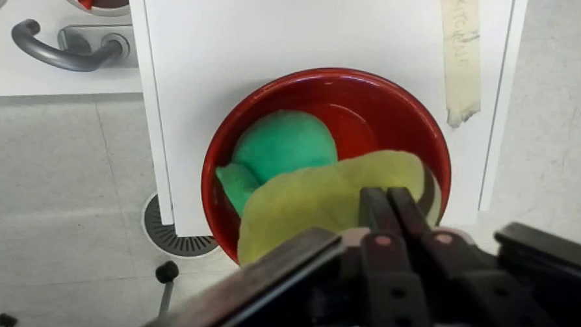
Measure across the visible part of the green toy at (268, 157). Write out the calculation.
True size ≈ 7.2 cm
Edge pixels: (221, 185), (324, 125)
Size in the image = √((324 - 221)² + (185 - 125)²) = 119 px
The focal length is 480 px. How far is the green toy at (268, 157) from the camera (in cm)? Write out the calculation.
Depth = focal length × true size / size in the image = 480 × 7.2 / 119 = 29.0 cm
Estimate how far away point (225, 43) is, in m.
0.313
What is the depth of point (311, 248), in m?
0.120
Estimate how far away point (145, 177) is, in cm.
121.2
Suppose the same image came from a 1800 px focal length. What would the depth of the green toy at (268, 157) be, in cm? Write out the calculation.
Depth = focal length × true size / size in the image = 1800 × 7.2 / 119 = 108.9 cm
